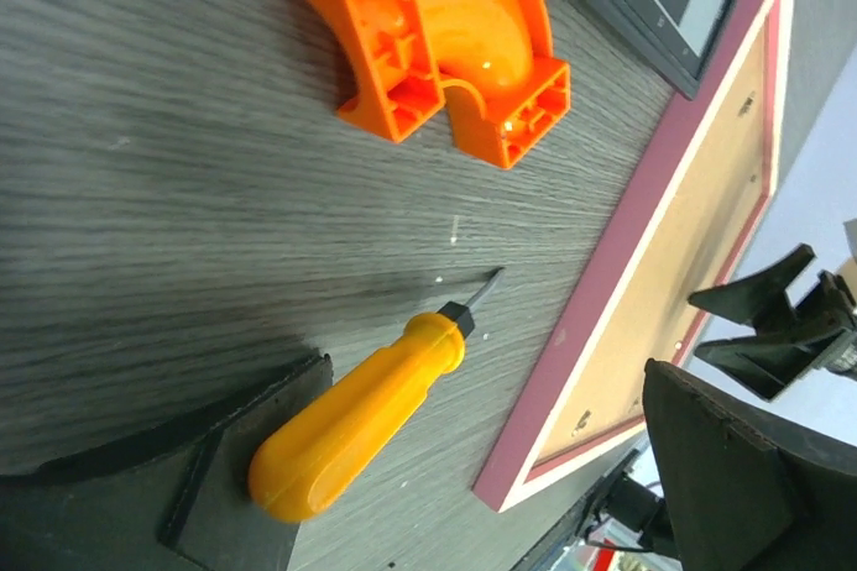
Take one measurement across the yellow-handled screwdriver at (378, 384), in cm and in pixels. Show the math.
Real size: about 1.7 cm
Edge pixels: (359, 365), (409, 416)
Size in the image = sqrt((409 - 359)^2 + (416 - 365)^2) = 71 px
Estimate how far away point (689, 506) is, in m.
0.111
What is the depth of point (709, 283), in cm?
62.0
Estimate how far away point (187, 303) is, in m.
0.109
